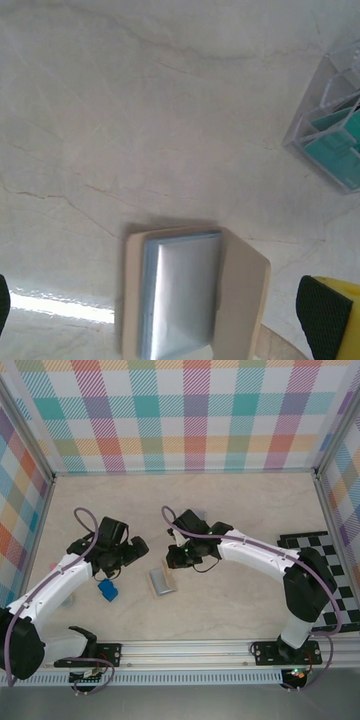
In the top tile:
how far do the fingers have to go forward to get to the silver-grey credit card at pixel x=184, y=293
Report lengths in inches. 3.8
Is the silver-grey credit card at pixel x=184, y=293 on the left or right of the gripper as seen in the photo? right
